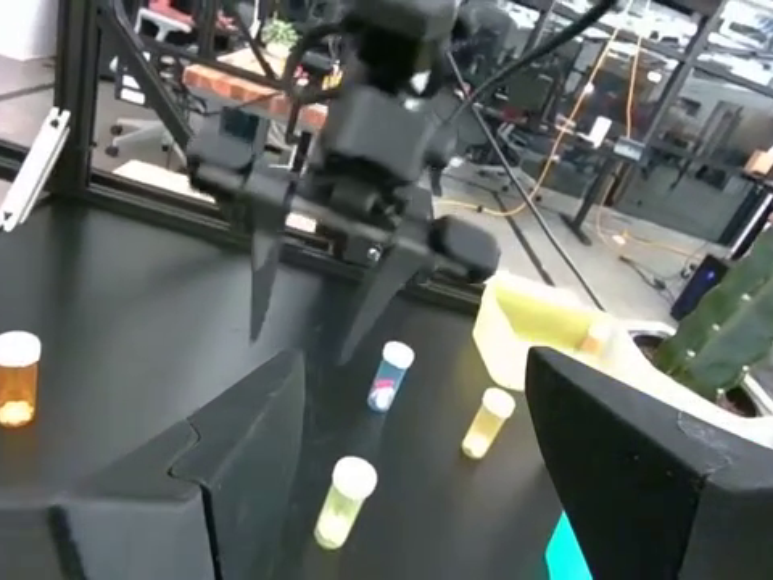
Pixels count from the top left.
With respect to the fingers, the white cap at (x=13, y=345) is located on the left.
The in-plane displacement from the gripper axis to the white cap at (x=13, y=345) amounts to 235 mm left and 92 mm down.
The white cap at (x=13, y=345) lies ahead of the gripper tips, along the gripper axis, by 192 mm.
